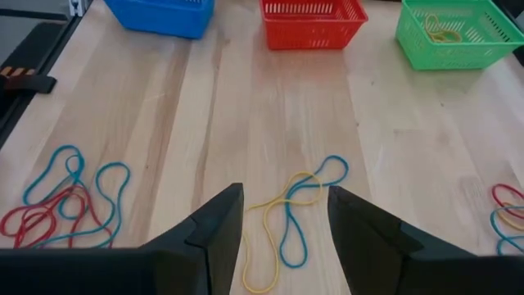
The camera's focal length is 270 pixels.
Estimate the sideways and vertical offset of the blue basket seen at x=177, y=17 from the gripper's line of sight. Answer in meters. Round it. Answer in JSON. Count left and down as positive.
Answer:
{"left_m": 0.13, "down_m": -0.10}
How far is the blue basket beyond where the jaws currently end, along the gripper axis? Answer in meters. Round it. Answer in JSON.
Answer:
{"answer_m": 0.33}
